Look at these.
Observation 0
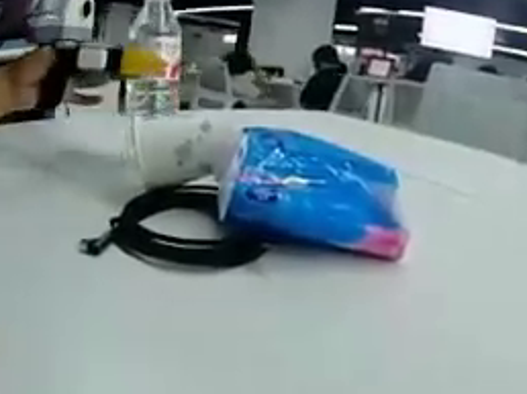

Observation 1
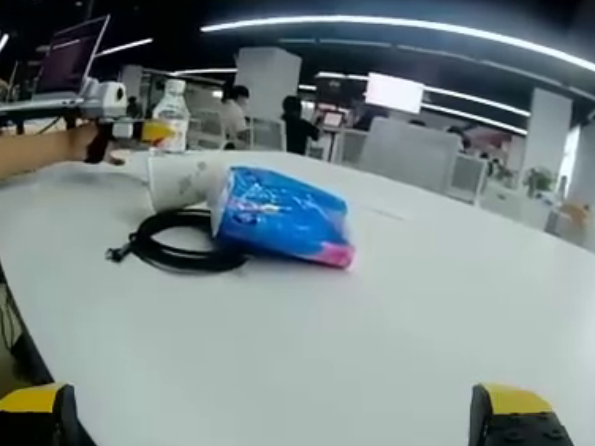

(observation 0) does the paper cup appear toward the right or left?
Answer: Left
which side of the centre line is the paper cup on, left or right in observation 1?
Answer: Left
